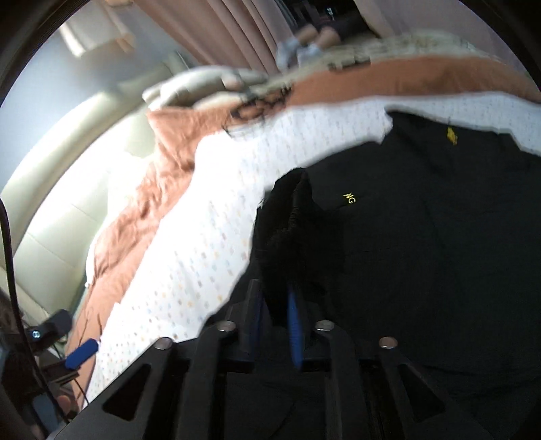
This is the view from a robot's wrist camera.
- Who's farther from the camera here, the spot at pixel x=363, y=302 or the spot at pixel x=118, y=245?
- The spot at pixel x=118, y=245, by depth.
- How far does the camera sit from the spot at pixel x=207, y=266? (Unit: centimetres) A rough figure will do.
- Looks like 29cm.
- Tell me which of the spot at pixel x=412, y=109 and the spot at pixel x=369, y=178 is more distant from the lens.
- That's the spot at pixel x=412, y=109.
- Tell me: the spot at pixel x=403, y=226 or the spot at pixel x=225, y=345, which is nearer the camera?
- It's the spot at pixel x=225, y=345.
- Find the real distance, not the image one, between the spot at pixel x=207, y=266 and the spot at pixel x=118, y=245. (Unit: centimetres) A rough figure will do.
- About 42cm.
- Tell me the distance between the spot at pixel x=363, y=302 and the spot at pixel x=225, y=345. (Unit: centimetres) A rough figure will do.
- That's roughly 11cm.
